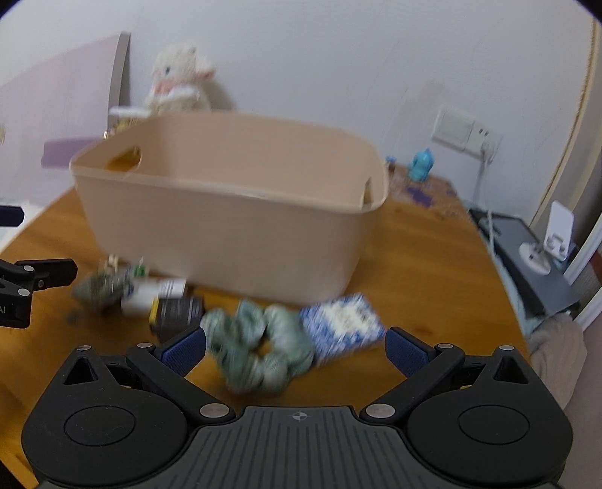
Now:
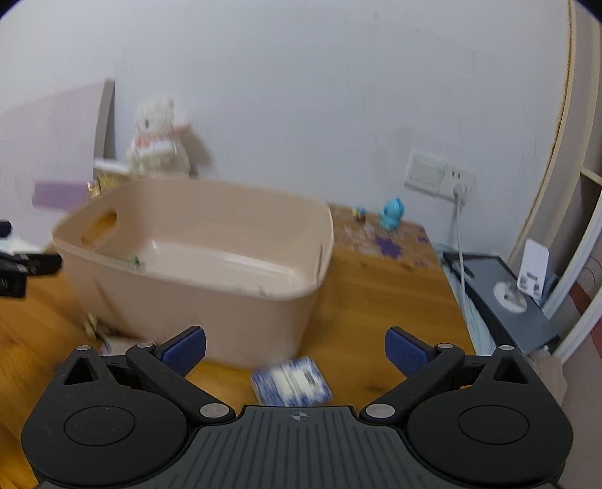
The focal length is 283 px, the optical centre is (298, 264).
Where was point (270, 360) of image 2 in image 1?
[321, 295]
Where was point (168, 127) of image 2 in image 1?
[190, 73]
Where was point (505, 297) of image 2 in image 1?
[530, 258]
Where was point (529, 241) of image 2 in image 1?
[554, 203]
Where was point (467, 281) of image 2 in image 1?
[494, 237]
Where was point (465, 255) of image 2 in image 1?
[491, 212]
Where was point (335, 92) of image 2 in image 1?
[364, 43]
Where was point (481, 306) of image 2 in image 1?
[508, 263]
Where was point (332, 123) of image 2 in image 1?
[361, 73]
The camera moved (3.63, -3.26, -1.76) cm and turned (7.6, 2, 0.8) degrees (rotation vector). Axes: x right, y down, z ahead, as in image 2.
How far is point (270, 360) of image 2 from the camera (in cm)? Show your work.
In image 1: (321, 295)
Lens distortion: small
With the camera's turn undone = (321, 295) rotated by (-7.6, -2, -0.8) degrees = (312, 333)
Parallax in x = 312 - 270 = 42 px
Pixels from centre = 312 - 298 = 14 px
Depth = (focal length * move right - pixels from centre * move ahead) / parallax = (283 * 3.63 - 14 * (-1.76)) / 42 = (1027.29 - (-24.64)) / 42 = 1051.93 / 42 = 25.0 cm
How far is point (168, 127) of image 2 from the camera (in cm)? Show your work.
In image 1: (190, 73)
Lens distortion: too large to triangulate
Estimated depth: about 50.6 cm
